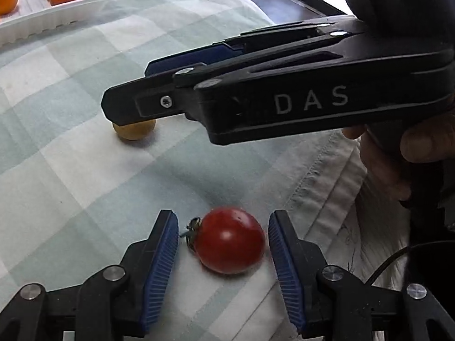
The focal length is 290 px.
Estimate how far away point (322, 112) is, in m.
0.074
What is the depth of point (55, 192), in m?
0.142
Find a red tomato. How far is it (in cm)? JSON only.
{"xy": [229, 239], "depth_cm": 11.2}
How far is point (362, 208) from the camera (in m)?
0.179
